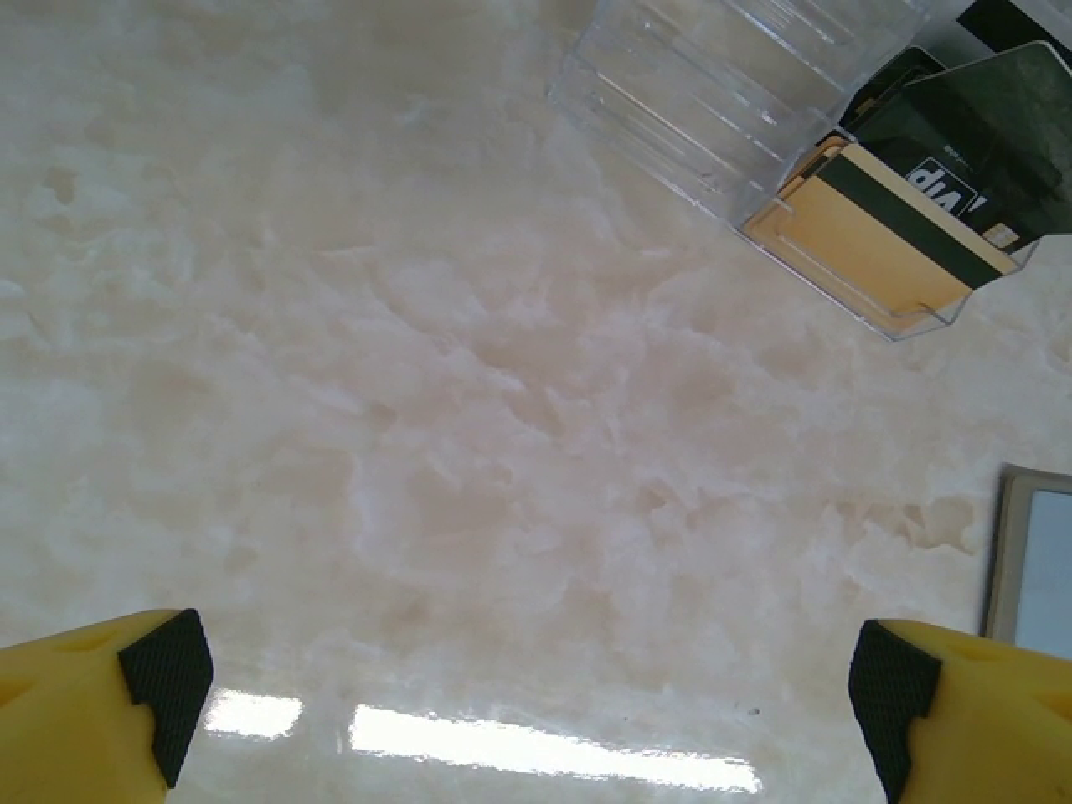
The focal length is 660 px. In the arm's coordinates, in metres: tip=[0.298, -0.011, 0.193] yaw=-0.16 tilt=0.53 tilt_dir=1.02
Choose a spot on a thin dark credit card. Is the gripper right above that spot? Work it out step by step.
Thin dark credit card: at (977, 134)
Going straight down, the gripper lands at: (433, 504)
Gap right in the image ~ 0.191 m
Gap up in the image ~ 0.140 m
Image right, in the arm's axes = (cos(yaw), sin(yaw)) = (cos(-0.16), sin(-0.16)) = (0.987, -0.159)
Image up, in the arm's axes = (-sin(yaw), cos(yaw)) = (0.159, 0.987)
Move = gap right * image right + gap up * image up = 0.191 * (0.987, -0.159) + 0.140 * (0.159, 0.987) = (0.211, 0.108) m
New position = tip + move = (0.298, -0.011) + (0.211, 0.108) = (0.509, 0.097) m
Distance to move = sqrt(0.211**2 + 0.108**2) = 0.237 m
Lined up (within 0.02 m)? 0.237 >= 0.02, so no
